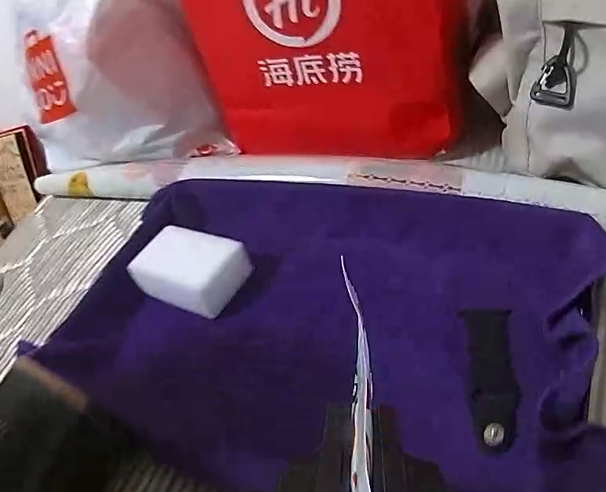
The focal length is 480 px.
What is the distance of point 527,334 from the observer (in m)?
0.25

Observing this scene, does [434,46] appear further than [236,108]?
No

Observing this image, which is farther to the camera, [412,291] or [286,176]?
[286,176]

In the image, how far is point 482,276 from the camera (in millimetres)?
293

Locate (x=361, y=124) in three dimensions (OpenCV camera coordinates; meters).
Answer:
(0.048, -0.105, 0.407)

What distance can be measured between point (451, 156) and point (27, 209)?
84.0cm

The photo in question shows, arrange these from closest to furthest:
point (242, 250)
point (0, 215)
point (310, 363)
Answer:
point (310, 363) → point (242, 250) → point (0, 215)

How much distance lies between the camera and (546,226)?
27.9 cm

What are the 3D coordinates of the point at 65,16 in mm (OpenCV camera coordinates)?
(-234, -225, 390)

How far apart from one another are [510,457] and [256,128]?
1.216ft

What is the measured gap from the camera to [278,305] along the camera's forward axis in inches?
12.68

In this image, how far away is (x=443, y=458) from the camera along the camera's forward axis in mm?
215

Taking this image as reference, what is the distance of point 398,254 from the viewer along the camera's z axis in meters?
0.33

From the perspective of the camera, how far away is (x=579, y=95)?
281mm

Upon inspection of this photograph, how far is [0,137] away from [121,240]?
0.61 m

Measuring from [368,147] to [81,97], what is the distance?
0.28 metres

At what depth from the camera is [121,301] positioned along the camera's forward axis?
13.68 inches

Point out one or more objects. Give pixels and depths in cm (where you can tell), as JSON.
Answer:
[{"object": "towel", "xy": [288, 341], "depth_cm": 29.7}, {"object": "thin white sachet", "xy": [361, 358]}, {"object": "dark box", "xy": [28, 467], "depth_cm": 20.6}]
